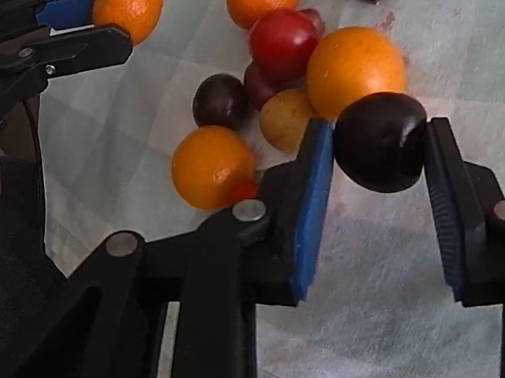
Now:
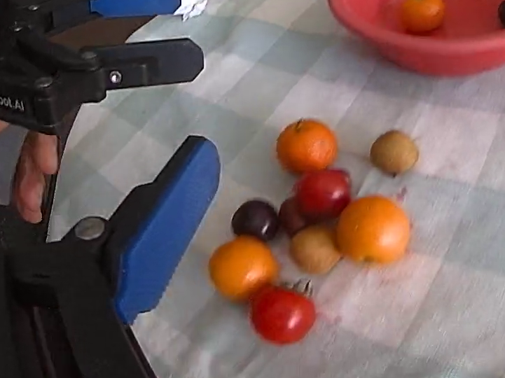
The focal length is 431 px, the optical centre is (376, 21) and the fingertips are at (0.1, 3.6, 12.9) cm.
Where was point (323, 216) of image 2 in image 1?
[292, 74]
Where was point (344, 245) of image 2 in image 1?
[318, 103]
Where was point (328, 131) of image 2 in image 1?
out of view
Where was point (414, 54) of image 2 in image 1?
out of view
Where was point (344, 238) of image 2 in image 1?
[316, 93]
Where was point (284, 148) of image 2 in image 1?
[234, 2]
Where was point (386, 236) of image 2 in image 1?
[371, 79]
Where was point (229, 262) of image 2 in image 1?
[191, 161]
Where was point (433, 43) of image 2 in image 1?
out of view
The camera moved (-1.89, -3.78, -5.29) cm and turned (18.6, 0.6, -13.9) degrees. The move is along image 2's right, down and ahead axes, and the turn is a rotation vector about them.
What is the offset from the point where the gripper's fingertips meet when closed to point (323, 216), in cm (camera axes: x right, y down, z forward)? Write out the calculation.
Match in image 1: (292, 74)
Lens distortion: significant, but it mostly cancels in the depth
Corrected for the turn = (292, 74) rotated by (-18.6, -0.6, 13.9) degrees = (250, 201)
Shift in x = 250 - 323 = -73 px
Pixels from centre = 250 - 376 = -126 px
Depth = (focal length * move right - pixels from centre * move ahead) / shift = (431 * (-1.89) - (-126) * (-5.29)) / (-73) = (-814.59 - 666.54) / (-73) = -1481.13 / (-73) = 20.3 cm
Right of the camera ≈ -2.7 cm
Down from the camera ≈ 10.0 cm
From the fingertips = (right, down, depth) - fingertips = (-2.7, 10.0, 20.3) - (0.1, 3.6, 12.9) = (-2.8, 6.4, 7.4) cm
Would the fingertips close on that exact spot? no
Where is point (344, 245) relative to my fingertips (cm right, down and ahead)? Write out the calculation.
Match in image 1: (318, 103)
Lens distortion: significant, but it mostly cancels in the depth
Corrected for the turn = (318, 103) rotated by (-18.6, -0.6, 13.9) degrees = (268, 242)
Shift in x = 268 - 344 = -76 px
Pixels from centre = 268 - 376 = -108 px
Depth = (focal length * move right - pixels from centre * move ahead) / shift = (431 * (-1.89) - (-108) * (-5.29)) / (-76) = (-814.59 - 571.32) / (-76) = -1385.91 / (-76) = 18.2 cm
Right of the camera ≈ -1.5 cm
Down from the camera ≈ 10.4 cm
From the fingertips = (right, down, depth) - fingertips = (-1.5, 10.4, 18.2) - (0.1, 3.6, 12.9) = (-1.6, 6.8, 5.3) cm
Would the fingertips close on that exact spot? no
